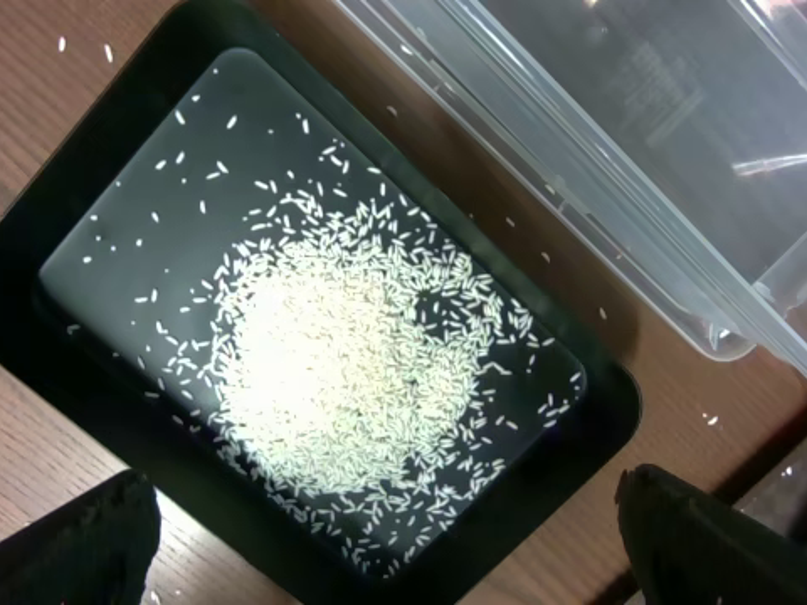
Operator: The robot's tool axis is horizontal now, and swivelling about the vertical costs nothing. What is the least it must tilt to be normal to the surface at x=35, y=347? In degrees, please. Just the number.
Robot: 14
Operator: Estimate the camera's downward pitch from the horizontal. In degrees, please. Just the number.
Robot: 79
